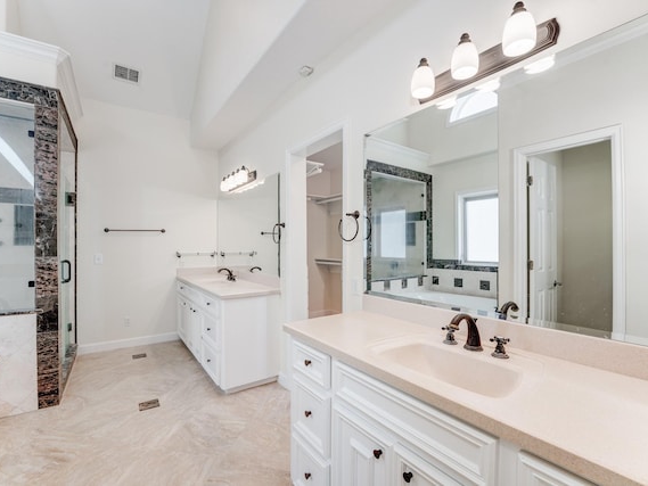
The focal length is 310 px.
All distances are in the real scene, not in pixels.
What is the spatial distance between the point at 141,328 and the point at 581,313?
429cm

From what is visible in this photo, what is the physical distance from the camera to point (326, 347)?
133 centimetres

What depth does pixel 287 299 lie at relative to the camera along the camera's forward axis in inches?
108

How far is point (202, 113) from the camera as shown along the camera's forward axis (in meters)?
3.56

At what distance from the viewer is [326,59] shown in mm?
2195

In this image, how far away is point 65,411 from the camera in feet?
7.59

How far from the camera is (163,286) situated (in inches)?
157

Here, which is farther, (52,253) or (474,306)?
(52,253)

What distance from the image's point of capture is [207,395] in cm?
261

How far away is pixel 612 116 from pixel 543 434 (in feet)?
3.34

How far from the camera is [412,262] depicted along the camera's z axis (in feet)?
5.90

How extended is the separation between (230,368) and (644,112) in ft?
9.22

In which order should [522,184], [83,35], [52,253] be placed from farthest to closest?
1. [83,35]
2. [52,253]
3. [522,184]

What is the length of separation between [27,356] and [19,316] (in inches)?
12.4

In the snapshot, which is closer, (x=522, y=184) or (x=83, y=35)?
(x=522, y=184)

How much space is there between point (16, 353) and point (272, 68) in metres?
2.86

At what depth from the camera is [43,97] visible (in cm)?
234

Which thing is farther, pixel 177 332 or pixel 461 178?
pixel 177 332

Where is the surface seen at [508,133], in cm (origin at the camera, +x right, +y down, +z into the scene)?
(77, -46, 134)

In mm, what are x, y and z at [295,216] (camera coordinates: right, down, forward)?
(-262, -234, 2781)

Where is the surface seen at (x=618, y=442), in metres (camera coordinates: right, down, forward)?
(0.62, 0.42, 0.68)

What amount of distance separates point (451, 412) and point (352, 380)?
0.43m

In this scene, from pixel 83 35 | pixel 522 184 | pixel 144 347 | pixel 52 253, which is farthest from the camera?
pixel 144 347
